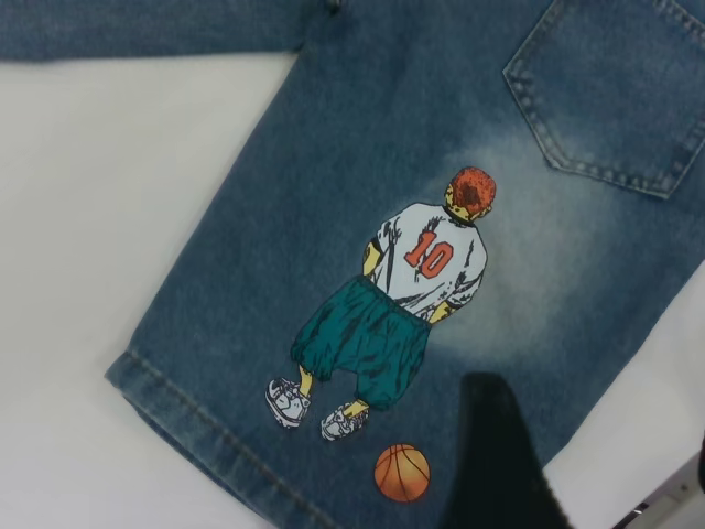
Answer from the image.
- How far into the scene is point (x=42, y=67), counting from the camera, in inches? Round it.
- 15 inches.
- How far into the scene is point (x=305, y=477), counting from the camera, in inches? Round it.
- 13 inches.
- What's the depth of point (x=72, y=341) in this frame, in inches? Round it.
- 14 inches.
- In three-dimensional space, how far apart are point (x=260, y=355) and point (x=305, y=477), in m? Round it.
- 0.07 metres.
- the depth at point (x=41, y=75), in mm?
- 377 millimetres.
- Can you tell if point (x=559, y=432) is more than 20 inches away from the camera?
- No.
